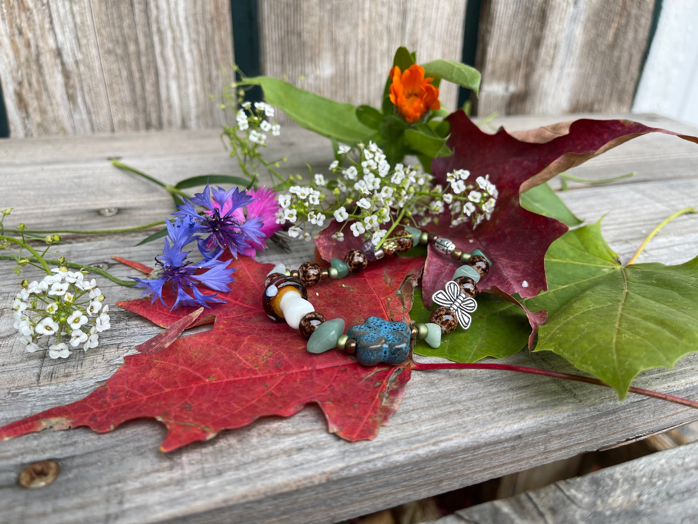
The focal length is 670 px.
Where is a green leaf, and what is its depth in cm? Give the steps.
Pixel: (313, 111)
Endpoints: (245, 79), (368, 136)
Apparent size = sqrt((368 - 245)**2 + (136 - 79)**2) = 136 px
Physical size ~ 6.2 cm
Depth = focal length * physical size / apparent size = 670 * 6.2 / 136 = 30.5 cm
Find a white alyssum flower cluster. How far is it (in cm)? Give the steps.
Pixel: (383, 196)
Endpoints: (278, 200), (496, 194)
Apparent size = sqrt((496 - 278)**2 + (200 - 194)**2) = 218 px
Physical size ~ 8.0 cm
Depth = focal length * physical size / apparent size = 670 * 8.0 / 218 = 24.6 cm
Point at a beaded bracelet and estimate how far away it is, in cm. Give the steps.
Pixel: (375, 329)
Endpoints: (266, 312), (475, 291)
Apparent size = sqrt((475 - 266)**2 + (312 - 291)**2) = 210 px
Physical size ~ 6.6 cm
Depth = focal length * physical size / apparent size = 670 * 6.6 / 210 = 21.1 cm
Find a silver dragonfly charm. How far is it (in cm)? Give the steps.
Pixel: (456, 302)
Endpoints: (443, 288), (471, 319)
Apparent size = sqrt((471 - 443)**2 + (319 - 288)**2) = 42 px
Physical size ~ 1.3 cm
Depth = focal length * physical size / apparent size = 670 * 1.3 / 42 = 20.7 cm
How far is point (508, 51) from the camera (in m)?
0.415
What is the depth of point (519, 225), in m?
0.230
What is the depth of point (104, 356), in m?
0.203
